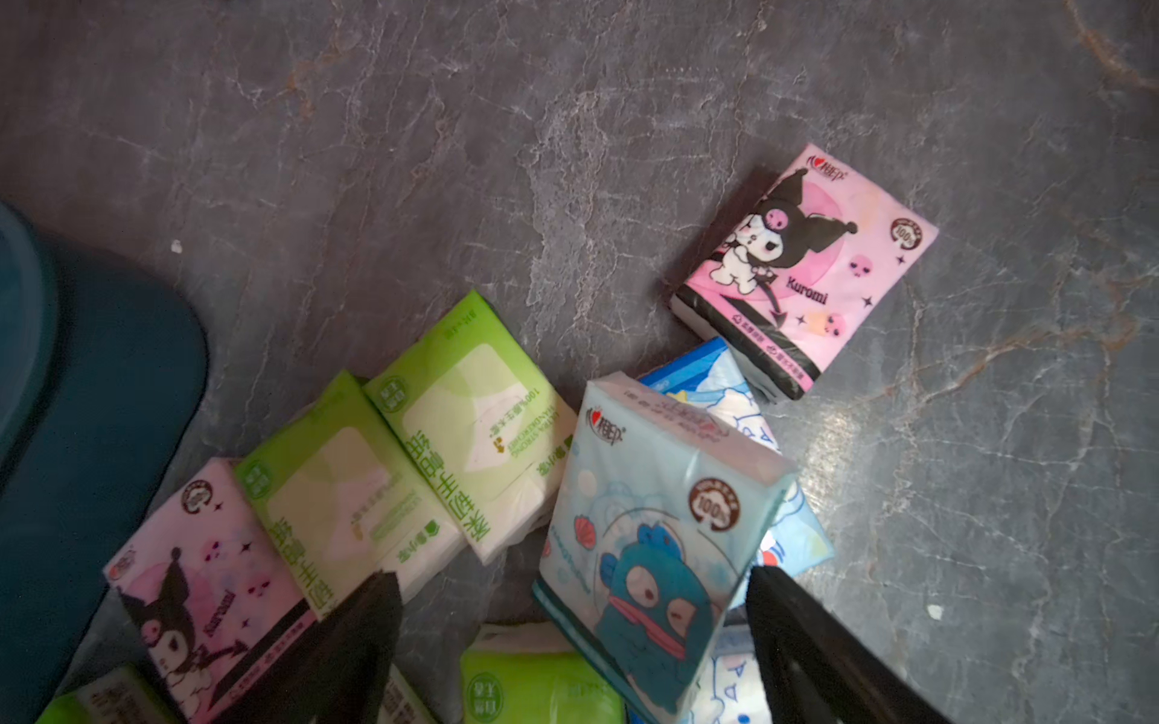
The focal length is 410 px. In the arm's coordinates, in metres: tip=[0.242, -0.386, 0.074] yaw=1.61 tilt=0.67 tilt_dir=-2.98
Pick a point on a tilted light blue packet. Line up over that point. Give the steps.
Tilted light blue packet: pixel (651, 532)
Spot straight below the gripper: (582, 565)
Error right in the picture: about 0.018 m
Error up in the picture: about 0.011 m
Picture right, in the arm's axes = (cos(yaw), sin(yaw)) = (cos(1.61), sin(1.61)) = (-0.039, 0.999)
Picture up, in the arm's axes = (-sin(yaw), cos(yaw)) = (-0.999, -0.039)
Move = error right * picture right + error up * picture up = 0.018 * (-0.039, 0.999) + 0.011 * (-0.999, -0.039) = (-0.012, 0.018) m
Target = tip + move = (0.242, -0.386) + (-0.012, 0.018) = (0.230, -0.368) m
Distance to move = sqrt((-0.012)^2 + 0.018^2) = 0.022 m
Lined up to begin with (within 0.02 m)? 0.022 >= 0.02, so no
